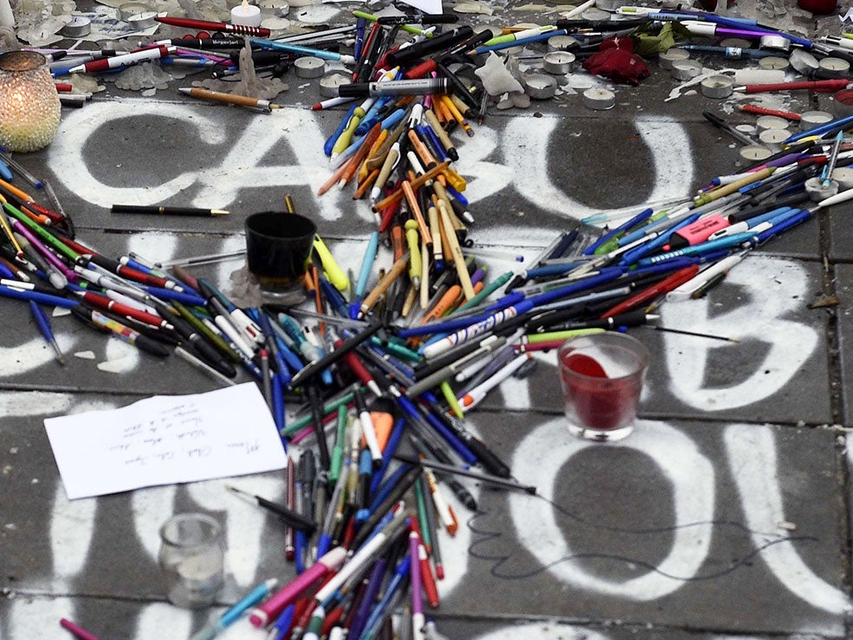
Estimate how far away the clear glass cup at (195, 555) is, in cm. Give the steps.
Endpoints: (191, 512), (191, 609)
Real span ≈ 24.3 cm
Apparent span = 609 − 512 = 97 px
Focal length ≈ 1800 px
Distance = focal length × real span ÷ apparent span = 1800 × 24.3 ÷ 97 = 450.9 cm
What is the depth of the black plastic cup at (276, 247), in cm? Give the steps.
Endpoints: (281, 211), (281, 293)
Real span ≈ 25.2 cm
Apparent span = 293 − 211 = 82 px
Distance = focal length × real span ÷ apparent span = 1800 × 25.2 ÷ 82 = 553.2 cm
